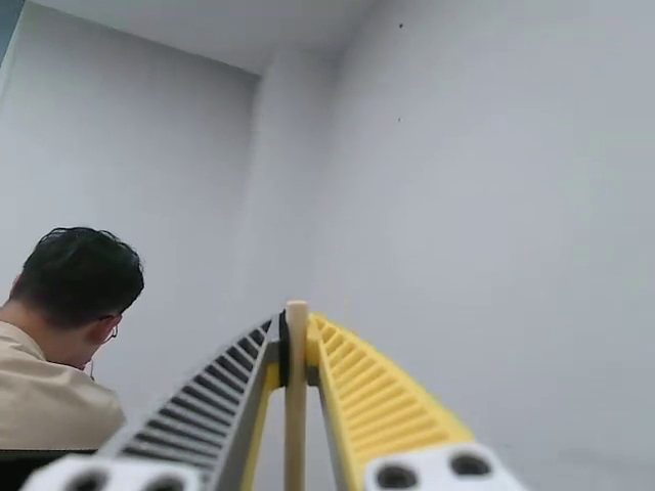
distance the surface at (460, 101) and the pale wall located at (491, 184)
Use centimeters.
Around 25.1 centimeters, point to point.
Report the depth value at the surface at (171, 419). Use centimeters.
The depth is 8.7 centimeters.
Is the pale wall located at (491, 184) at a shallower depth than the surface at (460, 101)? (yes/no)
Yes
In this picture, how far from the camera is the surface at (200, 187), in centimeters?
The camera is 170.9 centimeters from the surface at (200, 187).
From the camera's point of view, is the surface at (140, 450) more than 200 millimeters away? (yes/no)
No
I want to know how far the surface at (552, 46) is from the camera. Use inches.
That's 33.3 inches.
